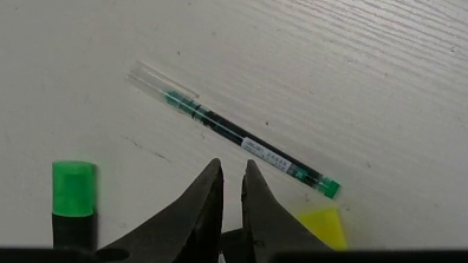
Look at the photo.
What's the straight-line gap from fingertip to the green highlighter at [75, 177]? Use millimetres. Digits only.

169

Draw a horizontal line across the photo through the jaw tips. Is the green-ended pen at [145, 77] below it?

no

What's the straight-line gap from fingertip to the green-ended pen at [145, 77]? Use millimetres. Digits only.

152

